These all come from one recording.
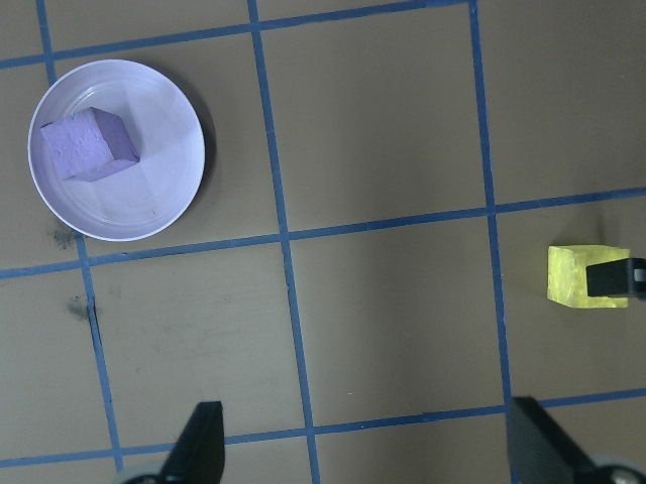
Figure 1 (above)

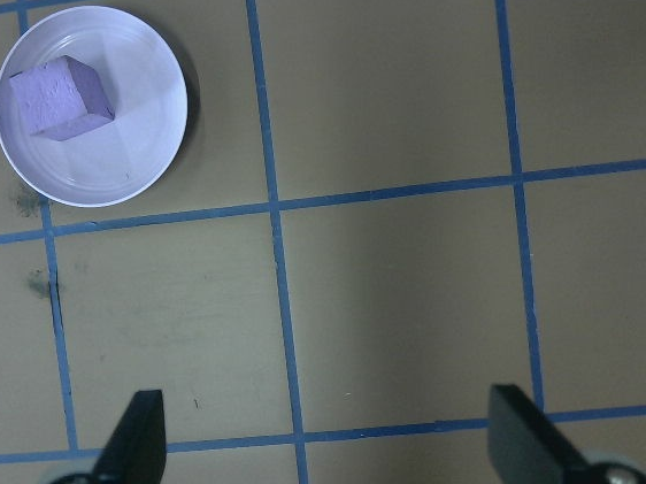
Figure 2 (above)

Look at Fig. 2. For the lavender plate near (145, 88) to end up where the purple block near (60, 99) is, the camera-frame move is 6.4cm left, 2.2cm down and 5.4cm back.
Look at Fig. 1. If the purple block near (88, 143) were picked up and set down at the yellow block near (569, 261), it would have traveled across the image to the right.
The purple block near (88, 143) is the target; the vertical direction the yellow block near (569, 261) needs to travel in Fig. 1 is up.
